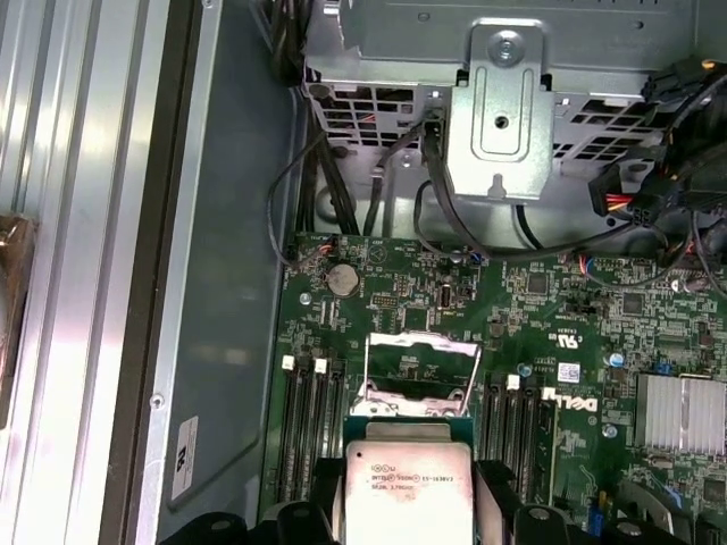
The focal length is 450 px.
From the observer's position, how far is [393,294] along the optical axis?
0.950 feet

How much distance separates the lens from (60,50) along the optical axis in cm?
35.1

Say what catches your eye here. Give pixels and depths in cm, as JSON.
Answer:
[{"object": "cover", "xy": [411, 397], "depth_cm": 27.8}]

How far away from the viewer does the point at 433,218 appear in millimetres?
305

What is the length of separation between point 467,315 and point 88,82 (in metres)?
0.338

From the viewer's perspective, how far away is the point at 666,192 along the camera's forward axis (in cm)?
19.3

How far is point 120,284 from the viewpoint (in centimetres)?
33.3

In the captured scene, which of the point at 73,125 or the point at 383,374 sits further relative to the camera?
the point at 73,125

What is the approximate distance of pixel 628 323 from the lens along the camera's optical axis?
275 millimetres

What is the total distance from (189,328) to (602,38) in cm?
22.7

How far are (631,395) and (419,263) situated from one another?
0.497 feet

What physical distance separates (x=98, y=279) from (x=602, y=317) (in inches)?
13.88

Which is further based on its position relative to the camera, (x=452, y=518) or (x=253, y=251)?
(x=253, y=251)

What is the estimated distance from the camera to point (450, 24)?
216 mm

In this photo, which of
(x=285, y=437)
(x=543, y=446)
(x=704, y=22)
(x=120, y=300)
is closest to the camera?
(x=704, y=22)

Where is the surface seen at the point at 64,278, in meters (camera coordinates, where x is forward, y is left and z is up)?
(0.336, 0.227, 0.000)

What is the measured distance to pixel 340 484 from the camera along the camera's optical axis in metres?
0.137

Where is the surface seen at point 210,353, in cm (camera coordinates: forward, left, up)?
(19.9, 6.8, -3.3)
